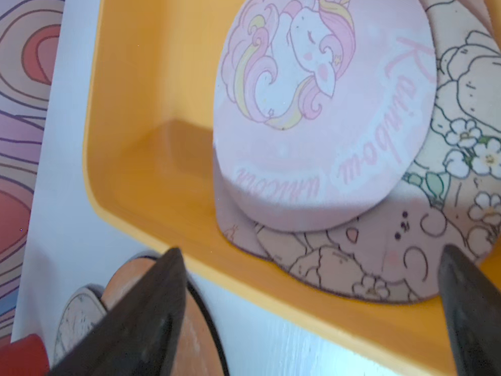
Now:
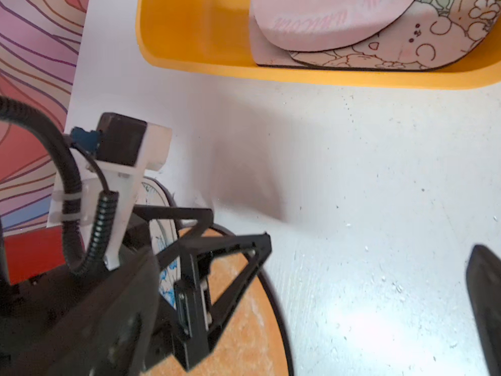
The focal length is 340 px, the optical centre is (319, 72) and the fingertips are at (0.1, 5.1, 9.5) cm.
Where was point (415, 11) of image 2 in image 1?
[402, 194]
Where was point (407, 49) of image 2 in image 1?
[393, 251]
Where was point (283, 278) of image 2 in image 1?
out of view
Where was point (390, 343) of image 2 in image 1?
out of view
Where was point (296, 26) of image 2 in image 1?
[261, 187]
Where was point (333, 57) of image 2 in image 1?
[303, 248]
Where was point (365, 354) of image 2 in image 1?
out of view
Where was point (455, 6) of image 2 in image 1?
[450, 197]
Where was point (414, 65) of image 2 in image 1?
[401, 291]
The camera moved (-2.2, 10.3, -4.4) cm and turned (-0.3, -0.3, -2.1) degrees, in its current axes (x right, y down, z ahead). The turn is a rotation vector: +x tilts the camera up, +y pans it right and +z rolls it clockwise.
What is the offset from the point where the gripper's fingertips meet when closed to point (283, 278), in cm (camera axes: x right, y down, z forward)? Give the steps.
Match in image 1: out of view, so can't triangulate
Depth by eye ≈ 29.0 cm
Right of the camera ≈ -3.1 cm
Down from the camera ≈ 16.4 cm
Offset = (right, down, depth) - fingertips = (-3.1, 16.4, 29.0) - (0.1, 5.1, 9.5) = (-3.2, 11.3, 19.5) cm
Is that point where the fingertips would close? no
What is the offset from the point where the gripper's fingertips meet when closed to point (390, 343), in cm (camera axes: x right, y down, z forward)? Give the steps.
Match in image 1: out of view, so can't triangulate
Depth by eye ≈ 23.7 cm
Right of the camera ≈ 5.0 cm
Down from the camera ≈ 17.6 cm
Offset = (right, down, depth) - fingertips = (5.0, 17.6, 23.7) - (0.1, 5.1, 9.5) = (4.9, 12.5, 14.2) cm
Is that point where the fingertips would close? no
